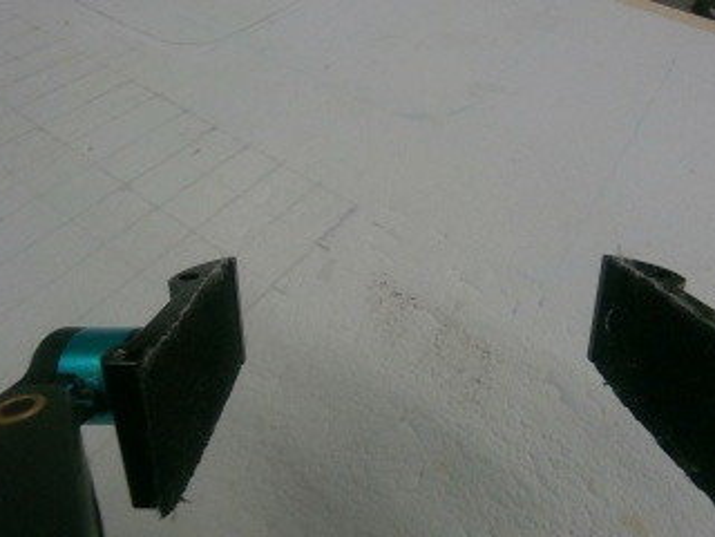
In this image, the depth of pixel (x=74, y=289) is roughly 6.4 inches.
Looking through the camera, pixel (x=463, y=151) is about 8.4 inches away.
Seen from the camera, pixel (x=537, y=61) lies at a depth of 10.3 inches.
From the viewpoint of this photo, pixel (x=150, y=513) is 4.8 inches away.
